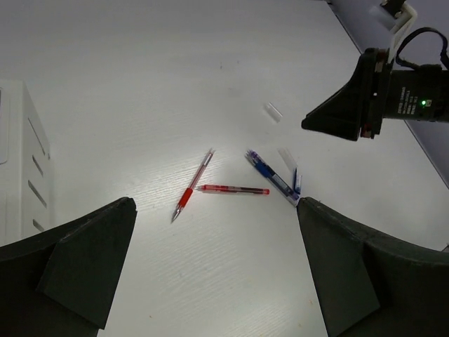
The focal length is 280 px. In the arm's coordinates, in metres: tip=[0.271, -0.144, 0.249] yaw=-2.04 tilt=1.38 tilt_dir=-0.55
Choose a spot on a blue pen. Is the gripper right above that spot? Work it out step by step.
Blue pen: at (251, 156)
Going straight down, the gripper lands at: (154, 265)
Error right in the picture ≈ 0.140 m
Error up in the picture ≈ 0.184 m
Picture right, in the arm's axes = (cos(yaw), sin(yaw)) = (cos(-2.04), sin(-2.04)) = (-0.452, -0.892)
Picture up, in the arm's axes = (-sin(yaw), cos(yaw)) = (0.892, -0.452)
Move = error right × picture right + error up × picture up = 0.140 × (-0.452, -0.892) + 0.184 × (0.892, -0.452) = (0.101, -0.208) m
Target = tip + move = (0.271, -0.144) + (0.101, -0.208) = (0.372, -0.352) m
Distance to move = √(0.101² + (-0.208)²) = 0.231 m
Lined up (within 0.02 m)? 0.231 ≥ 0.02, so no
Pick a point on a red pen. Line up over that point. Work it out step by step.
Red pen: at (183, 201)
Going straight down, the gripper lands at: (154, 265)
Error right in the picture ≈ 0.029 m
Error up in the picture ≈ 0.087 m
Picture right, in the arm's axes = (cos(yaw), sin(yaw)) = (cos(-2.04), sin(-2.04)) = (-0.452, -0.892)
Picture up, in the arm's axes = (-sin(yaw), cos(yaw)) = (0.892, -0.452)
Move = error right × picture right + error up × picture up = 0.029 × (-0.452, -0.892) + 0.087 × (0.892, -0.452) = (0.064, -0.065) m
Target = tip + move = (0.271, -0.144) + (0.064, -0.065) = (0.335, -0.209) m
Distance to move = √(0.064² + (-0.065)²) = 0.091 m
Lined up to begin with (within 0.02 m)? 0.091 ≥ 0.02, so no
